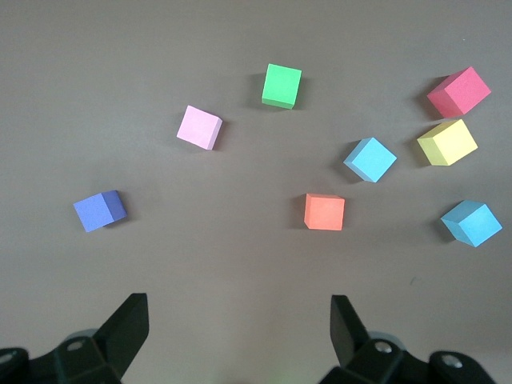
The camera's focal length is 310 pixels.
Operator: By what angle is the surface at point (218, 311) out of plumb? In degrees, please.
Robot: about 90 degrees
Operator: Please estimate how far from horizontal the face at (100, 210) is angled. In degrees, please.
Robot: about 1 degree
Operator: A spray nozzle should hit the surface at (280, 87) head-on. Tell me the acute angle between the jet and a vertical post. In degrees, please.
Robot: about 1 degree
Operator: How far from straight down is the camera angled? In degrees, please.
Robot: about 7 degrees
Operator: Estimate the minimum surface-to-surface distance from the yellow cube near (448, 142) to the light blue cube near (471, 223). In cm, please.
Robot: about 9 centimeters
